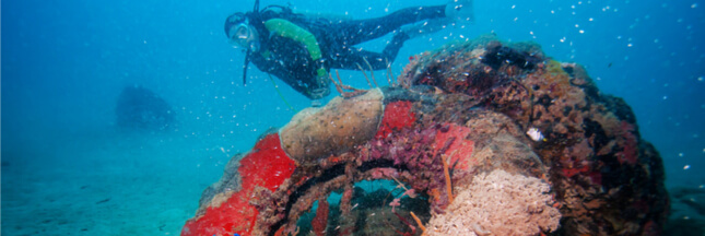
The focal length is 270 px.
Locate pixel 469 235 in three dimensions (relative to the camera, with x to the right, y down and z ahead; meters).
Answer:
(0.63, 0.63, 1.42)

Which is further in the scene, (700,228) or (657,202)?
(700,228)

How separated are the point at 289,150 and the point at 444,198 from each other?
62.5 inches

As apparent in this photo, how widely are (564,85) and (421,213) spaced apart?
222 centimetres

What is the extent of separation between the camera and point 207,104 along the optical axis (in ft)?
222

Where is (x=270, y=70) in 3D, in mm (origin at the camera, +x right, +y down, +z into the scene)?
(-2395, -1389, 7773)

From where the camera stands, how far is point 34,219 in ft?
21.8

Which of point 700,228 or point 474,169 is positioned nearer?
point 474,169

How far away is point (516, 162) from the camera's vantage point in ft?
5.89

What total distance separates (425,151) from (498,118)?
0.72 m

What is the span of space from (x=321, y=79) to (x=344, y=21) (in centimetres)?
418

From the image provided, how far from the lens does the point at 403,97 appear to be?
292 centimetres

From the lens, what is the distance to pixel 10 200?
8516 millimetres

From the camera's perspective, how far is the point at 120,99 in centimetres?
2638

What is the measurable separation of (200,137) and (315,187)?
113 feet

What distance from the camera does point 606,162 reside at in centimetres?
241

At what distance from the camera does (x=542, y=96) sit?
2.69 metres

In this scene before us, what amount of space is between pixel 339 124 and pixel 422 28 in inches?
387

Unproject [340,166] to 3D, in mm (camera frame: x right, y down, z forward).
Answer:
(-133, 537, 2936)

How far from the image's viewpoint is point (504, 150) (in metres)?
1.92

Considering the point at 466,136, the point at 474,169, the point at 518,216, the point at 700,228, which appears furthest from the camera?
the point at 700,228

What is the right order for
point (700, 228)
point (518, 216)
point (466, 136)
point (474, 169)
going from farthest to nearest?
1. point (700, 228)
2. point (466, 136)
3. point (474, 169)
4. point (518, 216)

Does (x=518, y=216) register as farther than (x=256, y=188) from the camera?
No
